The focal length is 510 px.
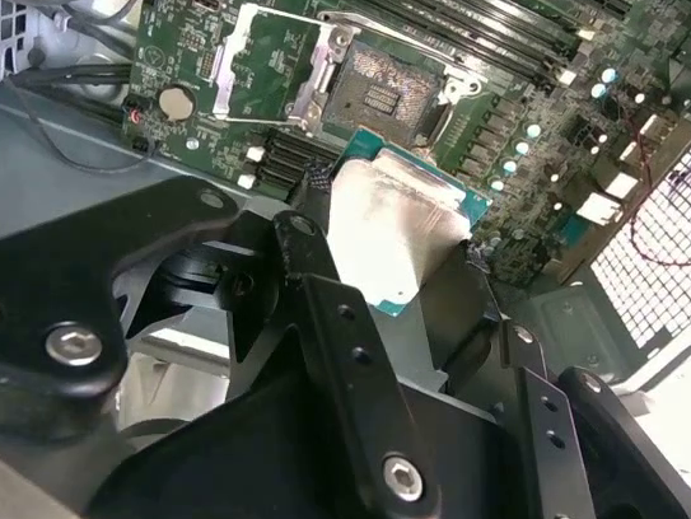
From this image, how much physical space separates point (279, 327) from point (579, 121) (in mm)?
279

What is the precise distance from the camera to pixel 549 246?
0.353 m

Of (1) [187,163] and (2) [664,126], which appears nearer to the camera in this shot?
(2) [664,126]

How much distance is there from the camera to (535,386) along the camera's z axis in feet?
0.313

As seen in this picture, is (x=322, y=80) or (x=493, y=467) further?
(x=322, y=80)

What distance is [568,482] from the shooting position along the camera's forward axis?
7.5cm

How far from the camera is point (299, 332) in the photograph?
8.5 centimetres

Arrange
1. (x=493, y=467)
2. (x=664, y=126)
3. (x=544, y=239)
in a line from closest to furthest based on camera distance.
1. (x=493, y=467)
2. (x=664, y=126)
3. (x=544, y=239)

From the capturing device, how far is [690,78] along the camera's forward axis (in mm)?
276

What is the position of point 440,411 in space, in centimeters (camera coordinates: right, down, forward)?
(1.6, 2.6, 8.6)

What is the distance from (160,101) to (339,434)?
0.286 meters

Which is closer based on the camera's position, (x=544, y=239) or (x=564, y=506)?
(x=564, y=506)

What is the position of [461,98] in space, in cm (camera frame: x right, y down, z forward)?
(6.9, -9.6, 30.0)

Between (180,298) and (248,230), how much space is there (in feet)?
0.068

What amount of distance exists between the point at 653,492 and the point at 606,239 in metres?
0.259

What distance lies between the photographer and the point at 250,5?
0.766ft

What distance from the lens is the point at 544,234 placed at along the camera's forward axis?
1.159 feet

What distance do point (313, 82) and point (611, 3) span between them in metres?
0.164

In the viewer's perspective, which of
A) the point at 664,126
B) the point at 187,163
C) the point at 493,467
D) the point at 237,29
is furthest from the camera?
the point at 187,163

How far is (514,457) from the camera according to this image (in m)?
0.079

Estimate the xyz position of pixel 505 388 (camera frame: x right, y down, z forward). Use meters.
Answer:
(0.031, 0.025, 0.098)

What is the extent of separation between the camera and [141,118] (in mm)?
314

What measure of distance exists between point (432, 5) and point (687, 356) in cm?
21.9
